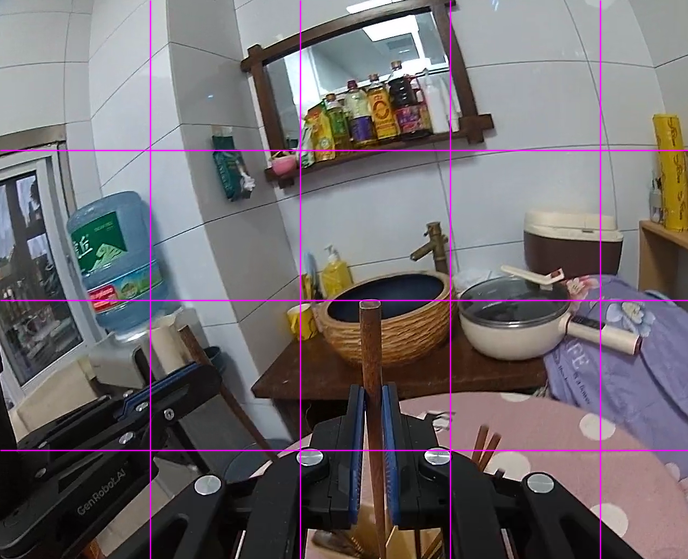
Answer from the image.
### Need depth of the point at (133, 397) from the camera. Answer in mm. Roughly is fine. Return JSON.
{"answer_mm": 133}

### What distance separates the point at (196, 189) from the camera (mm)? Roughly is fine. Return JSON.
{"answer_mm": 833}

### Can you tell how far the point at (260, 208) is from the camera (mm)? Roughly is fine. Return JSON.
{"answer_mm": 1108}

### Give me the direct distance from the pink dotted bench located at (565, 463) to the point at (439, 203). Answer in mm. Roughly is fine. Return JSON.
{"answer_mm": 849}

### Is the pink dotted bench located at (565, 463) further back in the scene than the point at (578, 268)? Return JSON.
{"answer": false}

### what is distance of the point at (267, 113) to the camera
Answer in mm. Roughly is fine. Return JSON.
{"answer_mm": 1080}

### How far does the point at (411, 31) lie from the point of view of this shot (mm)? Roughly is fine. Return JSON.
{"answer_mm": 870}

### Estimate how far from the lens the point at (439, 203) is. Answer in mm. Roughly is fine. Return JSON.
{"answer_mm": 1032}

